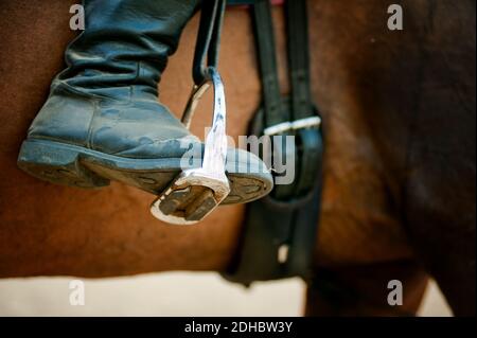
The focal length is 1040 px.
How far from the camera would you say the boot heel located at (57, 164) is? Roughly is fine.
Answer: 4 ft, roughly.
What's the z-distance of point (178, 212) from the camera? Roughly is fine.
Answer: It's about 4 ft away.
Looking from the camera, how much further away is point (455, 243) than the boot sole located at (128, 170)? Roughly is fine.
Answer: Depth difference is 1 ft.
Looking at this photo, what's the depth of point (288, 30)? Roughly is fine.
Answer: Roughly 5 ft.
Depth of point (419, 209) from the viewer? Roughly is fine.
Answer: 5 ft, roughly.
